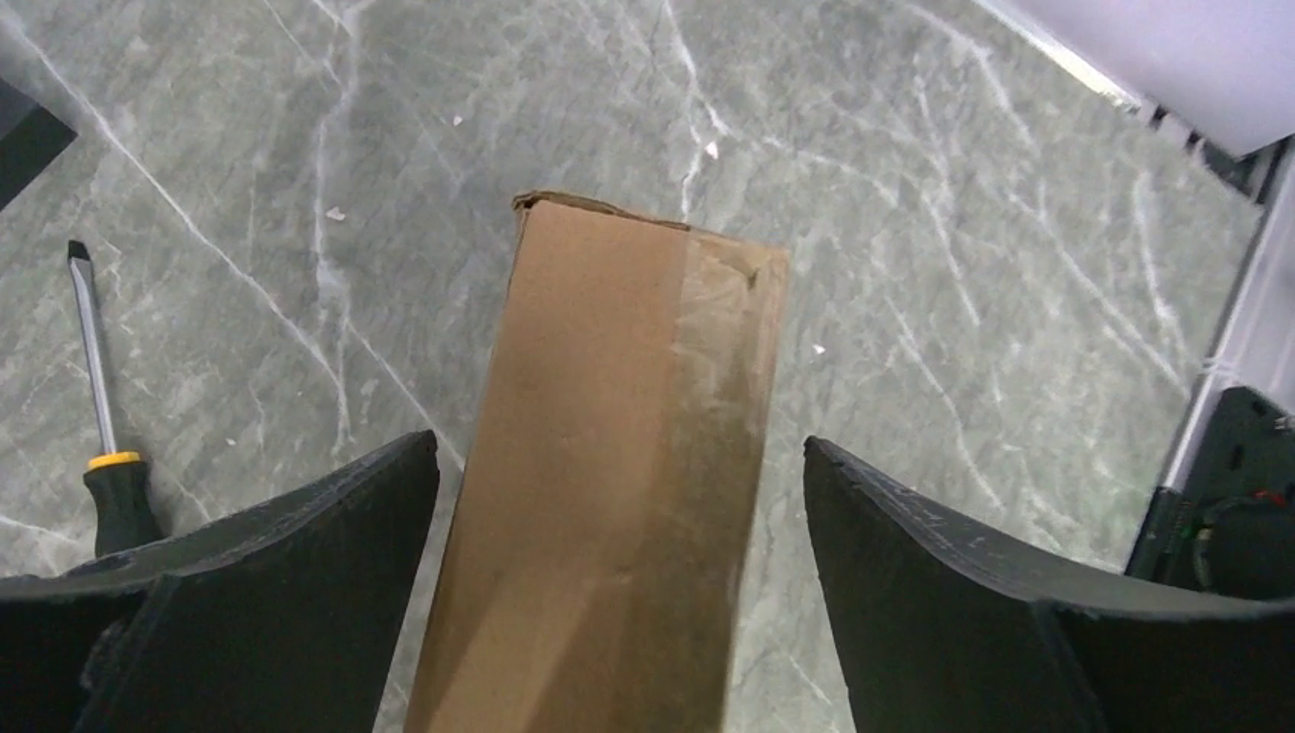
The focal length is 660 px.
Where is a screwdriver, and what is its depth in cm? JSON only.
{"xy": [115, 477], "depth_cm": 26.2}
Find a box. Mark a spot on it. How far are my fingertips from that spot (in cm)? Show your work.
Where the fingertips would meet: at (618, 448), depth ≈ 14.9 cm
Box: at (578, 640), depth ≈ 12.8 cm
Ahead = object depth - fingertip depth = 12.8 - 14.9 = -2.1 cm
Right of the fingertips ≈ -0.7 cm
Down from the fingertips ≈ 3.5 cm
Straight-line distance = sqrt(ahead^2 + right^2 + down^2) = sqrt((-2.1)^2 + (-0.7)^2 + 3.5^2) = 4.1 cm
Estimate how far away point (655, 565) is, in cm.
13.2
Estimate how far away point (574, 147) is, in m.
0.343
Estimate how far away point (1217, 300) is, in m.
0.406
